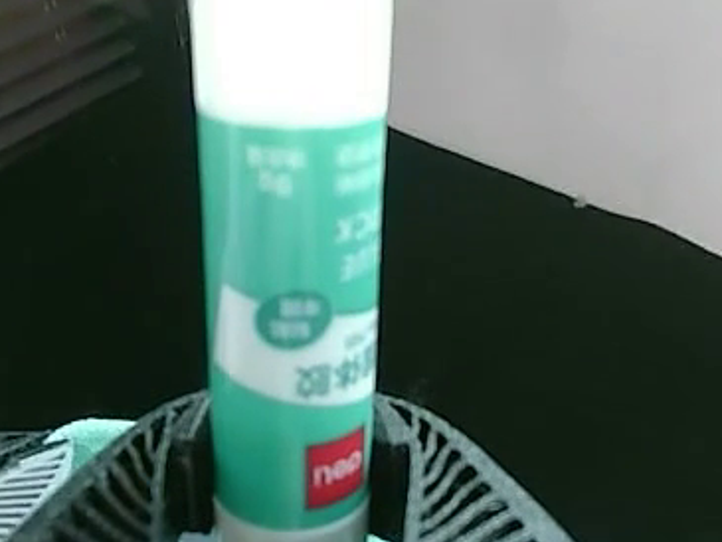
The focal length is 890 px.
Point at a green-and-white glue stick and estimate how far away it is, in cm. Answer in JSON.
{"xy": [291, 46], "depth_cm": 9.8}
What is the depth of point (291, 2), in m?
0.096
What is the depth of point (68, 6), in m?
0.641
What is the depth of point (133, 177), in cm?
62.6
